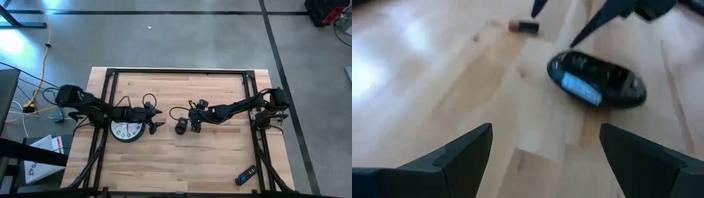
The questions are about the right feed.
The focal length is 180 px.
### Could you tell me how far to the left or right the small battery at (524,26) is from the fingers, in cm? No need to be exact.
left by 2 centimetres

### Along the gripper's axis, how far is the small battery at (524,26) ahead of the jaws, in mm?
210 millimetres

